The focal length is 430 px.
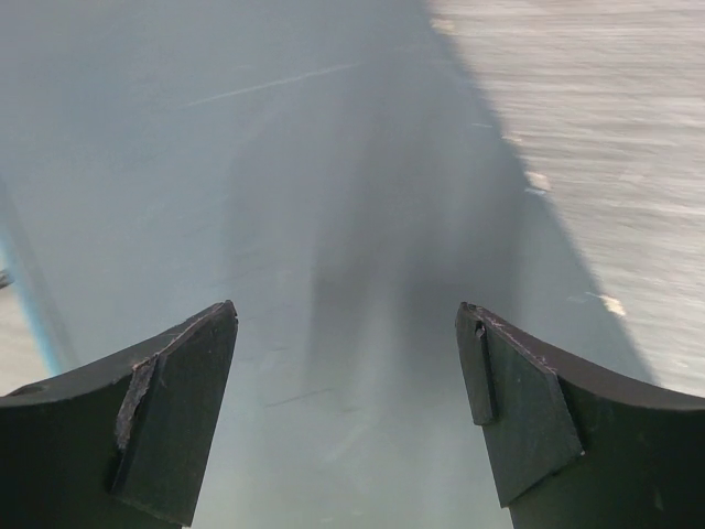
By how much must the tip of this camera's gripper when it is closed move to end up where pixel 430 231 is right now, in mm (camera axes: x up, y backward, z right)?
(33, -49, 38)

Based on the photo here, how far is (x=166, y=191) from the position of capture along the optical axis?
23.7 cm

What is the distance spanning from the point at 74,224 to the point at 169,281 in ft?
0.246

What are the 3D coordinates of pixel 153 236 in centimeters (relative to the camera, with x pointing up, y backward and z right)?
(1.5, -23.9, -11.2)

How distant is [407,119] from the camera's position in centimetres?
20.0

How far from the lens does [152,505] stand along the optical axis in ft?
0.294

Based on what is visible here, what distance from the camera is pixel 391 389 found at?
20.4cm

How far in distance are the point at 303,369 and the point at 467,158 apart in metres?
0.128

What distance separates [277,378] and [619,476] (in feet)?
0.585

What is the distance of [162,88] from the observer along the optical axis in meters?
0.236

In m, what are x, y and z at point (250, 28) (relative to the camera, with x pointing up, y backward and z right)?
(0.122, -0.221, -0.053)

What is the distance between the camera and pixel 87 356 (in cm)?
25.3

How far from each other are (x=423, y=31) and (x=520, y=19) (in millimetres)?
68

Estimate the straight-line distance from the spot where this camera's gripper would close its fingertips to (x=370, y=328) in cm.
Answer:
5.9

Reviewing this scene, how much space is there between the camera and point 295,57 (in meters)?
0.214

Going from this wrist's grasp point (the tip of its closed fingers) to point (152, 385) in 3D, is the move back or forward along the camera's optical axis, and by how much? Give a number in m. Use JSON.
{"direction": "back", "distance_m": 0.060}

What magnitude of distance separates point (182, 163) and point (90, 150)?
64 millimetres

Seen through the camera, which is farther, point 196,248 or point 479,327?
point 196,248

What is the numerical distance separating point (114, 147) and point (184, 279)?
8.9 centimetres

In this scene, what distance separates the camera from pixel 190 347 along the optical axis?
0.358 ft

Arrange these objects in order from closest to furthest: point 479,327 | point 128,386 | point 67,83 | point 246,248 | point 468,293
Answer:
point 128,386 → point 479,327 → point 468,293 → point 246,248 → point 67,83

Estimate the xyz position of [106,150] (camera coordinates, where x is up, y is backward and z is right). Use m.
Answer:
(0.066, -0.247, -0.143)

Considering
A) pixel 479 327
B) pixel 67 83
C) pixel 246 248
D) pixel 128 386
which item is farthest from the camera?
pixel 67 83

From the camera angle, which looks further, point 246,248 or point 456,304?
point 246,248

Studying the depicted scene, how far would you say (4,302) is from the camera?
0.325m

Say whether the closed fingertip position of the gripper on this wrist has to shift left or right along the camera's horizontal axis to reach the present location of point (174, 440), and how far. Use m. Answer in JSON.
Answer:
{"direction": "left", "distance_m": 0.039}
